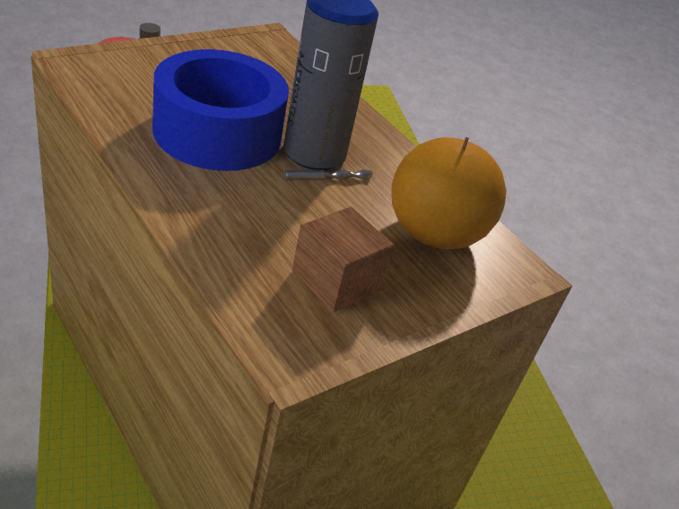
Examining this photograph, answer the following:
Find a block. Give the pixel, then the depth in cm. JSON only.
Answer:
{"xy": [342, 258], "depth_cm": 48.1}

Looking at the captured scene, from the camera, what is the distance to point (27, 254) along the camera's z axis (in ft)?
6.36

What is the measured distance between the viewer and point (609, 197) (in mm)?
2643

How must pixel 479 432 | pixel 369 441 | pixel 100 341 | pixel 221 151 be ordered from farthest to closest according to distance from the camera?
pixel 100 341 > pixel 479 432 > pixel 221 151 > pixel 369 441

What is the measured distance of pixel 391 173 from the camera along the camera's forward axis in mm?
639

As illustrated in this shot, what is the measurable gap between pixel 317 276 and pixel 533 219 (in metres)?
2.06

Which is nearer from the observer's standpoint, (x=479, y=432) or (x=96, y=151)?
(x=96, y=151)

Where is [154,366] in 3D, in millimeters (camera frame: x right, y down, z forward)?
(-147, 89, 609)

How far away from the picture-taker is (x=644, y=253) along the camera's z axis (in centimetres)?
243.4

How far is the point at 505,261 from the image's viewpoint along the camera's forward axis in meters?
0.58

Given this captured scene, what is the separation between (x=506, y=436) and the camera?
858mm

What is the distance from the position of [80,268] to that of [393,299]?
1.142 ft

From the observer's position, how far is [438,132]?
2.76 metres

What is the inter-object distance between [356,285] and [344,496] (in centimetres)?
18.4

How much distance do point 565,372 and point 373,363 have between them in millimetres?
1617

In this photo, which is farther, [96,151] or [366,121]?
[366,121]

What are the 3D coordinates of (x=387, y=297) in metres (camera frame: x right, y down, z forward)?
(0.033, 0.029, 0.525)

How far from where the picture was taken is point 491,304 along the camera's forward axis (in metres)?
0.54

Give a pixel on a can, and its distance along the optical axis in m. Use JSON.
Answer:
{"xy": [329, 77], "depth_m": 0.562}
